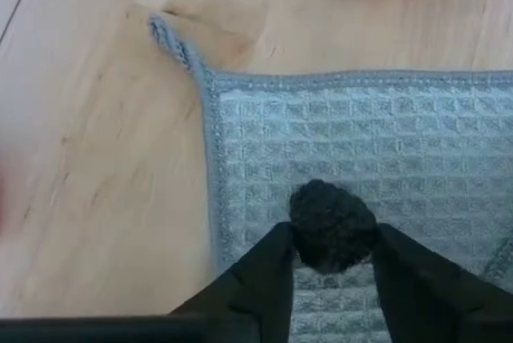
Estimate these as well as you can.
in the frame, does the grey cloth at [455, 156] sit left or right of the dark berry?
right
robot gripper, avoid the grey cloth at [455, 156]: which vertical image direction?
down
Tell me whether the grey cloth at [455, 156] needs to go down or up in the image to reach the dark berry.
down
